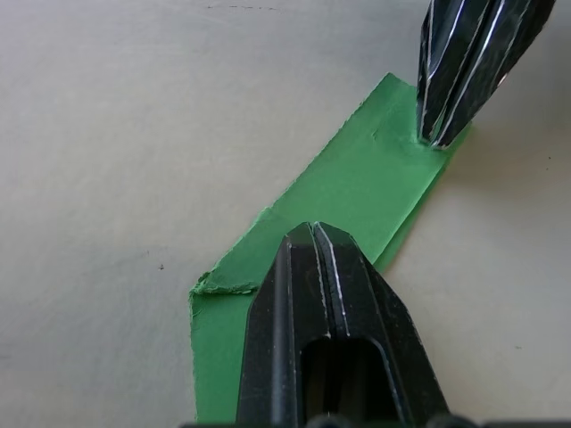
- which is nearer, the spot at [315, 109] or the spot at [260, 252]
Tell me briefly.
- The spot at [260, 252].
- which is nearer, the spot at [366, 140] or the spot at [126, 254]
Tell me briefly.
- The spot at [126, 254].
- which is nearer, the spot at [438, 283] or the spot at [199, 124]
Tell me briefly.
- The spot at [438, 283].
